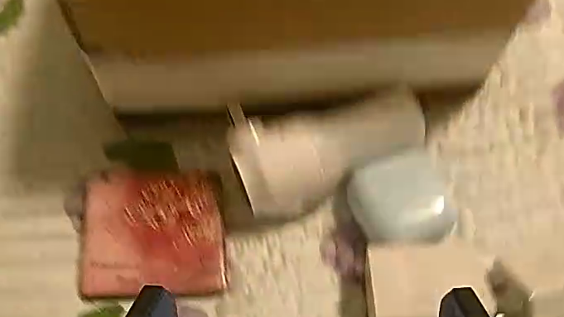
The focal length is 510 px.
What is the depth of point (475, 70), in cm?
26.8
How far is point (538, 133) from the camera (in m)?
0.281
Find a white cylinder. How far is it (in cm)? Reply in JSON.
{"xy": [325, 155], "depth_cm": 24.3}
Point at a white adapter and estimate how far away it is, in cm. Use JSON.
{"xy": [561, 291], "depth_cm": 19.7}
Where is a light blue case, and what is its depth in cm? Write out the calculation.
Pixel: (400, 208)
Opposite edges: (354, 220), (446, 186)
Apparent size = √((446 - 354)² + (220 - 186)²) = 98 px
Actual size ≈ 4.9 cm
Depth = focal length · actual size / apparent size = 510 · 4.9 / 98 = 25.5 cm
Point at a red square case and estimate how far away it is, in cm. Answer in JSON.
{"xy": [151, 233], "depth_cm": 23.9}
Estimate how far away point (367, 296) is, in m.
0.220
